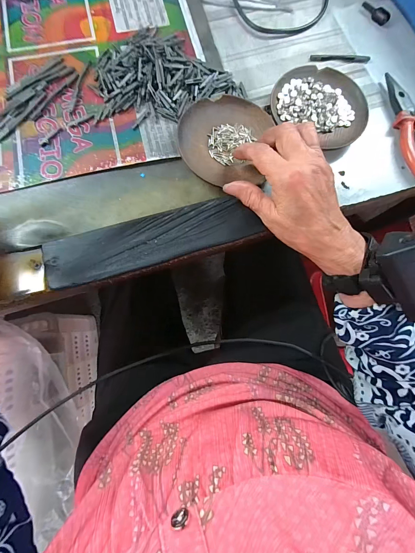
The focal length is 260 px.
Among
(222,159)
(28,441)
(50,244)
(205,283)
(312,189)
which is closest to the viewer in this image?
(312,189)

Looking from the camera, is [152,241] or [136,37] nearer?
[152,241]

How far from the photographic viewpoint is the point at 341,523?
0.160 m

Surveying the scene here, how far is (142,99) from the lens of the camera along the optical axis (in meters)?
0.289

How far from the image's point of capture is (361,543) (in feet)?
0.492

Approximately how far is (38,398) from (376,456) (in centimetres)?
45.3

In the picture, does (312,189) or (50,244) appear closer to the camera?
(312,189)

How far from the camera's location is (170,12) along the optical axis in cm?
32.1

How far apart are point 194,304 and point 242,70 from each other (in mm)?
706

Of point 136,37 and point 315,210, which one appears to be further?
point 136,37

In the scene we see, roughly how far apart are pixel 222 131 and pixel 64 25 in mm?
260

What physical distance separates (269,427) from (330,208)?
0.638 feet

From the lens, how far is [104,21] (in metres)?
0.313

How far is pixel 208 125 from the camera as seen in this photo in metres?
0.278

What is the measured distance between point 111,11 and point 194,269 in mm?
695

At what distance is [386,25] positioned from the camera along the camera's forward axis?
1.096 ft

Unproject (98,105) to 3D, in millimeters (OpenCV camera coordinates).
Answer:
(-129, -202, 287)

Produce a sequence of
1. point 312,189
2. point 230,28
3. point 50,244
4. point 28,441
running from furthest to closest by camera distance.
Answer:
point 28,441 → point 230,28 → point 50,244 → point 312,189

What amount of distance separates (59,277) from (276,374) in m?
0.271

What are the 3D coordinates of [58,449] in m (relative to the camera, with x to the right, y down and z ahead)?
(-0.271, 0.309, 0.499)

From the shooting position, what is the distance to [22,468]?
1.393ft

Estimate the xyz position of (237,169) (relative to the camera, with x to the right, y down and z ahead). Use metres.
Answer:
(0.032, -0.120, 0.276)

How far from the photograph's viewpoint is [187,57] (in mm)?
302
